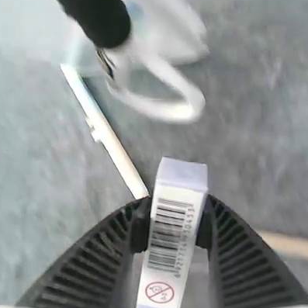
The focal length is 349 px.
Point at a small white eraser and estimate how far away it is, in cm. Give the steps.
Position in the image: (170, 246)
Edges: (148, 238), (194, 245)
Size in pixels = √((194 − 148)² + (245 − 238)²) = 47 px
Real size ≈ 1.6 cm
Depth = focal length × real size ÷ size in pixels = 349 × 1.6 ÷ 47 = 11.9 cm
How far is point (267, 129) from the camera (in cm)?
25.6
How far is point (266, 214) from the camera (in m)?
0.242
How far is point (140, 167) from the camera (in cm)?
27.6
